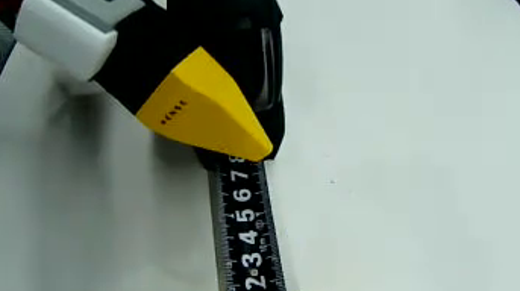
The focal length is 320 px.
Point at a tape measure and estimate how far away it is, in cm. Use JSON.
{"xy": [247, 250], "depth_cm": 12.5}
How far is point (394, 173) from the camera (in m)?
0.155
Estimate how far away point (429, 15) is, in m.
0.232
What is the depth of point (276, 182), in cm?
15.5
